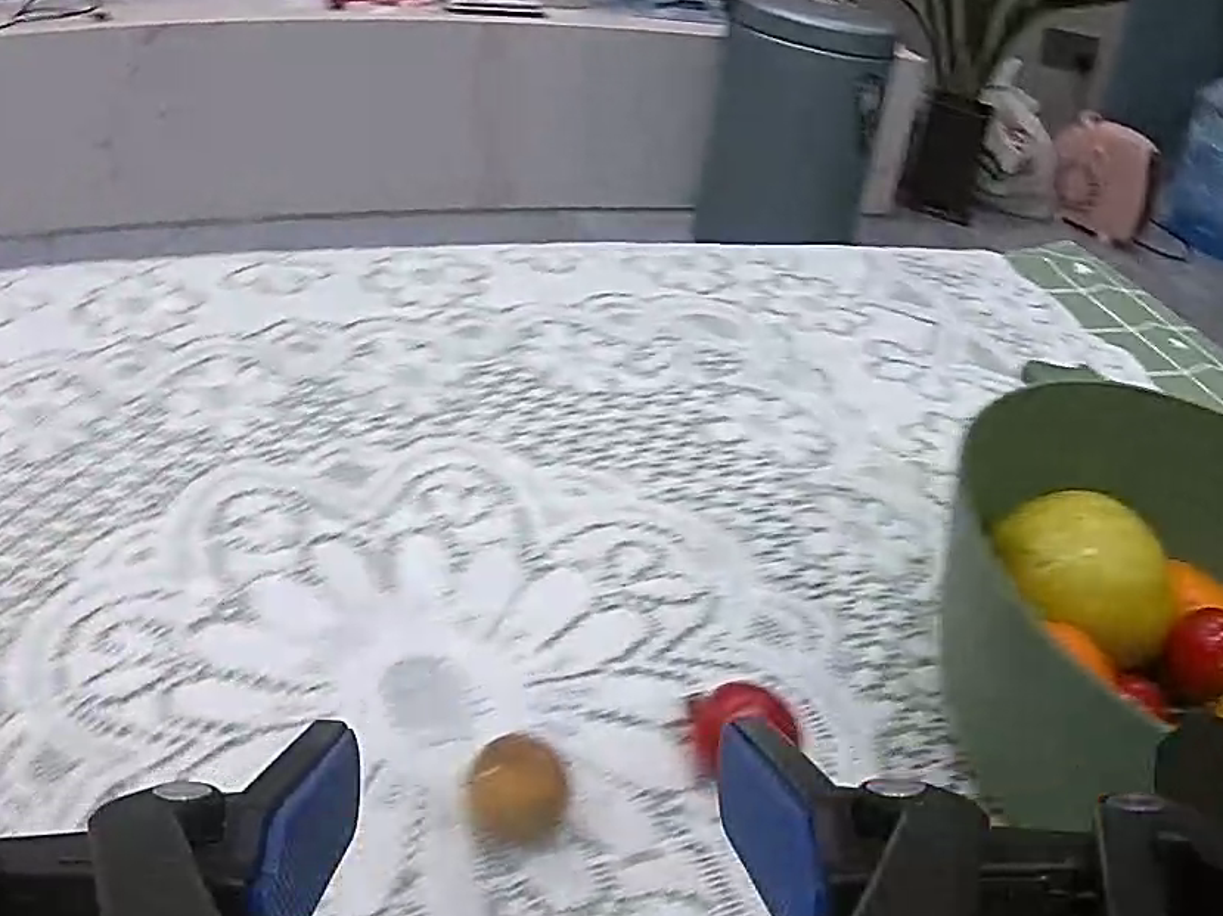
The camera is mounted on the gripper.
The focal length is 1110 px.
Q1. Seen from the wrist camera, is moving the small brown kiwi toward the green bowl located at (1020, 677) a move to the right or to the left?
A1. right

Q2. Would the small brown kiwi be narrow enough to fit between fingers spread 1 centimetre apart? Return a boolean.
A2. false

